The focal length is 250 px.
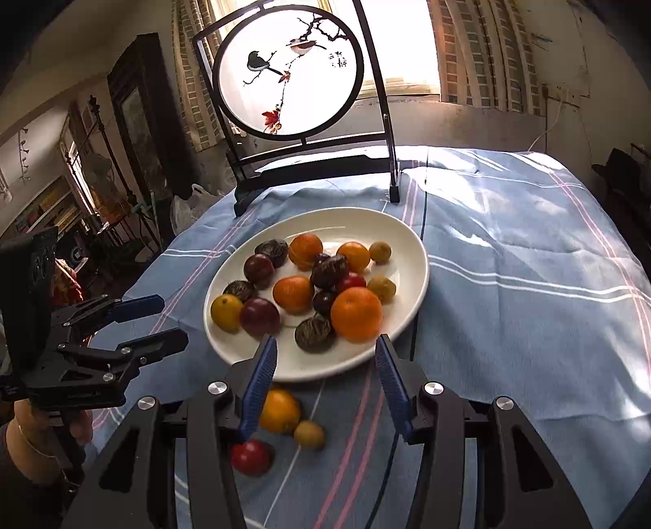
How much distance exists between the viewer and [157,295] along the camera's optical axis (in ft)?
0.661

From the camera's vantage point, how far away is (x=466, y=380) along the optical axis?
0.165m

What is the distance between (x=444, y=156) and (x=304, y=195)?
356mm

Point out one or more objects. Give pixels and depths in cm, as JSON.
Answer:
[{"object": "white plate", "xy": [411, 252], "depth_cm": 26.0}, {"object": "small yellow fruit", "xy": [309, 434], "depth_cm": 15.6}, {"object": "black stand", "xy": [313, 163], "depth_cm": 47.9}, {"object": "red plum", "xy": [251, 456], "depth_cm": 14.1}]

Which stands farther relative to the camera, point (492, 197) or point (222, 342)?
point (492, 197)

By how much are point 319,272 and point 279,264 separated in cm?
9.9

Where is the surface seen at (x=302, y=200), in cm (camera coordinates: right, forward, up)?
(-5.0, 48.6, 15.5)

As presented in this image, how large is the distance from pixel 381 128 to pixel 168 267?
3.355ft

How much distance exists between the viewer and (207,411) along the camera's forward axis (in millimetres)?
62

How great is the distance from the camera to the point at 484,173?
426 mm

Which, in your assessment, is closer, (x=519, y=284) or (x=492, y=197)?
(x=519, y=284)

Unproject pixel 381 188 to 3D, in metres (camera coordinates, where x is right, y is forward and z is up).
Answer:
(0.107, 0.461, 0.173)

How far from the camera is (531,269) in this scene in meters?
0.226

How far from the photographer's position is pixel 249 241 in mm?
350

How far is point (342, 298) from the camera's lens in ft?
0.703

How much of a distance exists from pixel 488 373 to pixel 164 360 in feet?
1.137

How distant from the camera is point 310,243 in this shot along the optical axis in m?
0.296

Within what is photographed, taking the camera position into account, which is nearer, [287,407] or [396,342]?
[287,407]
